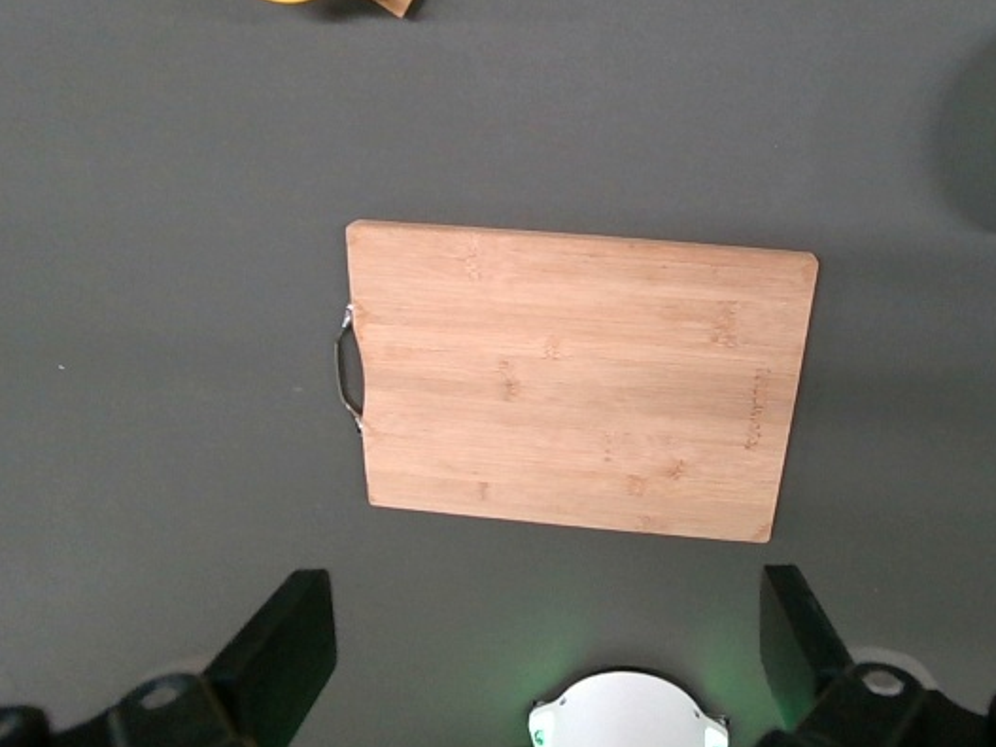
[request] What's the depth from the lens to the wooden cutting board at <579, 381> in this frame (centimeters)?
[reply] 54.7
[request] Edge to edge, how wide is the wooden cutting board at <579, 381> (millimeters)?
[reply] 323
